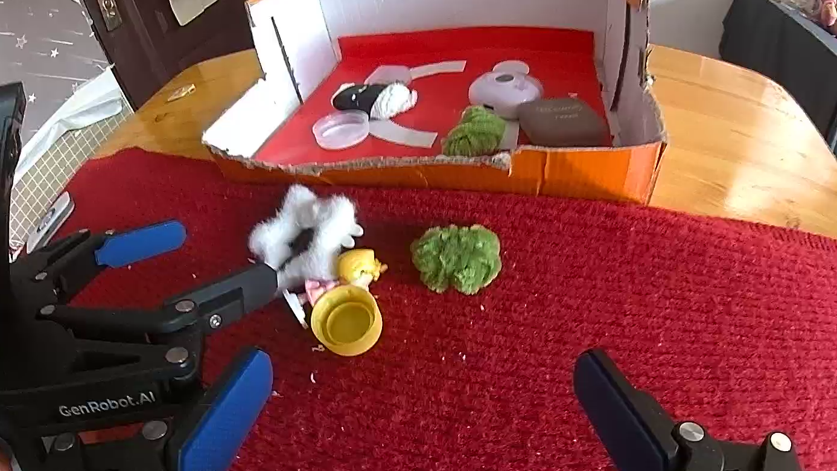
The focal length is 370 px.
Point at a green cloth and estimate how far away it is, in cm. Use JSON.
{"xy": [461, 258], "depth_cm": 15.3}
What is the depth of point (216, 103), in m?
0.388
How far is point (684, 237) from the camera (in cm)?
15.2
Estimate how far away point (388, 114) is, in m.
0.258
